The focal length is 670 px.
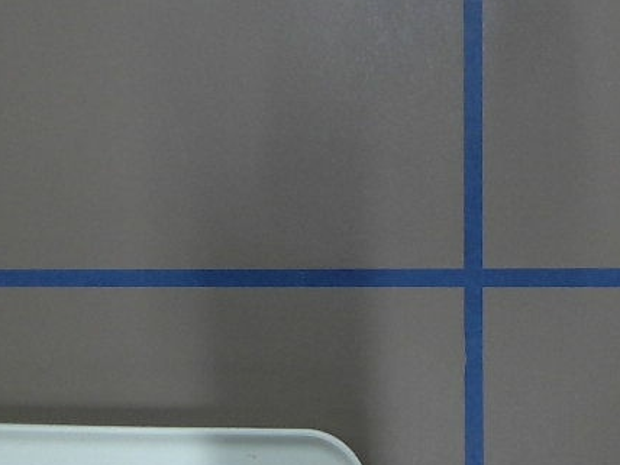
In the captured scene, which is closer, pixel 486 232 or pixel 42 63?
pixel 486 232

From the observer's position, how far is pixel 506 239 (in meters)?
0.356

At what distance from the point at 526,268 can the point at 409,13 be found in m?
0.155

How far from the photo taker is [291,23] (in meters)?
0.380

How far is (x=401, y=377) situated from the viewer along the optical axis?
0.362 metres

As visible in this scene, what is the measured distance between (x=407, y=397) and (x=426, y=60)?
18.6cm

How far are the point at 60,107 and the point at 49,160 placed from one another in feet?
0.101

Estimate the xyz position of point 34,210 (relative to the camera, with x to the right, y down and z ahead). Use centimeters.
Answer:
(-15.9, -1.3, 39.9)

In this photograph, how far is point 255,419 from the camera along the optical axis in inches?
14.72

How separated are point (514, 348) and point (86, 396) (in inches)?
9.54

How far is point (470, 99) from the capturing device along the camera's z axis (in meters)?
0.362

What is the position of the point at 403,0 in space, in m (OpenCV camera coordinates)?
(0.052, -0.129, 0.370)

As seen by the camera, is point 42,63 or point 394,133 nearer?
point 394,133

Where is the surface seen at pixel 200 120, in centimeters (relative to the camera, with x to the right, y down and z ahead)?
(-6.2, -6.3, 38.6)

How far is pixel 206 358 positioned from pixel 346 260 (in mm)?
97

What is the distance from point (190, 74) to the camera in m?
0.388

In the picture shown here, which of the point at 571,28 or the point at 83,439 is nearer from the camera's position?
the point at 571,28

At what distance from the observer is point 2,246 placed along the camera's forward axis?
40.1 centimetres

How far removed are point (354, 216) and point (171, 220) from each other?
10.4 cm

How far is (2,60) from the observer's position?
406 millimetres

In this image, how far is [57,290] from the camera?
395 mm
